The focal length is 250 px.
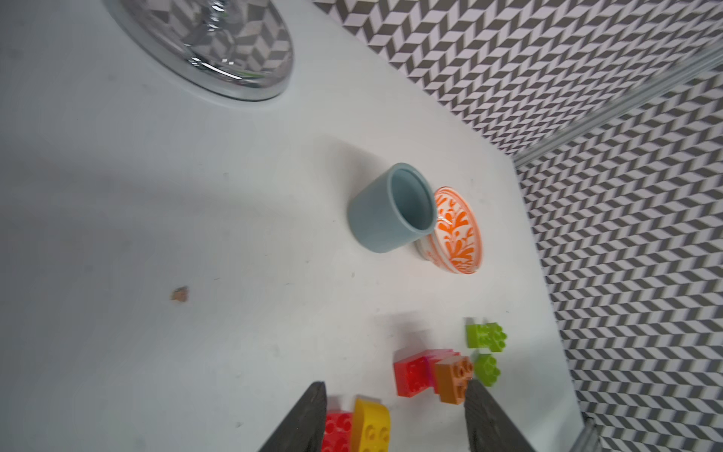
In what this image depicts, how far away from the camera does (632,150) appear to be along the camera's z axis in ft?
2.133

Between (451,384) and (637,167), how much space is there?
0.768m

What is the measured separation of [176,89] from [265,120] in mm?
72

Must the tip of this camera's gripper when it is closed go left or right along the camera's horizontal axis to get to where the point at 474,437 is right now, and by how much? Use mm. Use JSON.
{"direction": "right", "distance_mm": 28}

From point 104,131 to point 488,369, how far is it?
472 millimetres

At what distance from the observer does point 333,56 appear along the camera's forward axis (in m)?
0.369

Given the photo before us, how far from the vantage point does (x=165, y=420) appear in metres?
0.157

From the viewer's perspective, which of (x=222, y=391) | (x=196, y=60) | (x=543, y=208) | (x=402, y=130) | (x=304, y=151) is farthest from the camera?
(x=543, y=208)

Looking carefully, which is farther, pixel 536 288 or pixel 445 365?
pixel 536 288

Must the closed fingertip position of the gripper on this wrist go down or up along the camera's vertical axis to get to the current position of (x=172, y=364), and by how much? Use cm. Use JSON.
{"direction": "down", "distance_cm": 2.4}

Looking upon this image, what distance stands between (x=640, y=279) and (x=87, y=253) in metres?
0.923

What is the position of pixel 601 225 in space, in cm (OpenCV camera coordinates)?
(58.4, -5.0, 68.4)

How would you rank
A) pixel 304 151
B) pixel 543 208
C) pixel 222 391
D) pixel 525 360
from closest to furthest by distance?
pixel 222 391, pixel 304 151, pixel 525 360, pixel 543 208

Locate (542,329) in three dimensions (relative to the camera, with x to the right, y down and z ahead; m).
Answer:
(0.365, 0.185, 0.588)

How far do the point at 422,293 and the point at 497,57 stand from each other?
1.537ft

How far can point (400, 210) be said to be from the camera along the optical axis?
31.0 cm

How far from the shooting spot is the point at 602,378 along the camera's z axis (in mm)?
643

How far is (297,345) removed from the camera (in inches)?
8.73

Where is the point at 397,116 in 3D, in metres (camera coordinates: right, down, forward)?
(0.024, -0.207, 0.439)

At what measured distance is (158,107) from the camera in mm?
203

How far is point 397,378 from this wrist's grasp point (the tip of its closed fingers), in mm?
202

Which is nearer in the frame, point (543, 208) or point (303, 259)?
point (303, 259)

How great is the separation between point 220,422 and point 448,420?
25.3 centimetres

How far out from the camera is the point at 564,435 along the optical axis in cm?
51.1

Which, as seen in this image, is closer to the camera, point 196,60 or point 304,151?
point 196,60

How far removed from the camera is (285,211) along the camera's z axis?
250mm

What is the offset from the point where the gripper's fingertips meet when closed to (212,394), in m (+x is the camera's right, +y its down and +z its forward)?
(-0.119, 0.048, 0.079)
